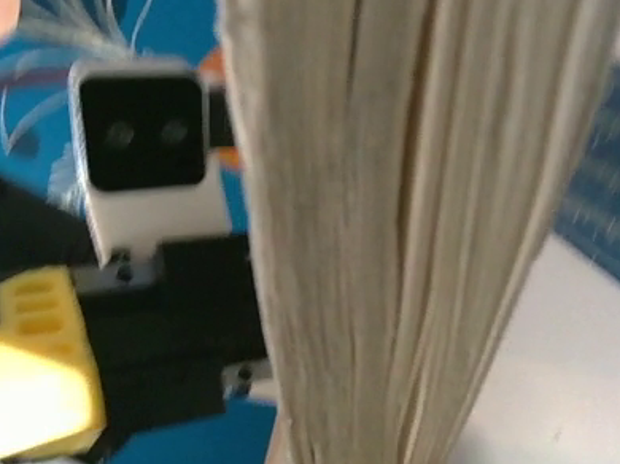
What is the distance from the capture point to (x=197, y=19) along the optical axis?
73.9cm

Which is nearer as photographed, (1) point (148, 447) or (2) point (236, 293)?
(2) point (236, 293)

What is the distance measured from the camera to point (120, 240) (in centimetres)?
23.1

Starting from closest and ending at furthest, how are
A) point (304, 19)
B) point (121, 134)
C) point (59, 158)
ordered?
1. point (304, 19)
2. point (121, 134)
3. point (59, 158)

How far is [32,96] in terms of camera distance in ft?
2.369

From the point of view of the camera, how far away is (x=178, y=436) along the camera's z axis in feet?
2.588

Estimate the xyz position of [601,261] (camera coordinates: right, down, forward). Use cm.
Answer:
(19.1, 1.9, 40.0)

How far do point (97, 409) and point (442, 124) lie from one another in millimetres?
120

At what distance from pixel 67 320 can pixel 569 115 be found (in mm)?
144

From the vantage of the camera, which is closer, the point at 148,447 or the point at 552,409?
the point at 552,409

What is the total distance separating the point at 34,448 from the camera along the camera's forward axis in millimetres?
151

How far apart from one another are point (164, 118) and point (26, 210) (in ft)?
0.351

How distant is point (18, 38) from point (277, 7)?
76.2cm

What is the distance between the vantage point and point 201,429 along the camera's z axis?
31.20 inches

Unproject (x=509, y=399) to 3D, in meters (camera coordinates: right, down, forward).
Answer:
(0.158, 0.132, 0.477)

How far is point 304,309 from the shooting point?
0.057 metres

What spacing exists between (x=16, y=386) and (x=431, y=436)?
12.4cm

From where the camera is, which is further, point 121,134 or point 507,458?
point 507,458

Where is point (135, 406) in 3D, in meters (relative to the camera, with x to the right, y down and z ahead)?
(-0.062, 0.062, 0.219)

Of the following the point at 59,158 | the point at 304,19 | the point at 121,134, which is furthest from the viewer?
the point at 59,158

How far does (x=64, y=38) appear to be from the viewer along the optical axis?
0.722m

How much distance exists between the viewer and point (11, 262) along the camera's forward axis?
0.280 meters
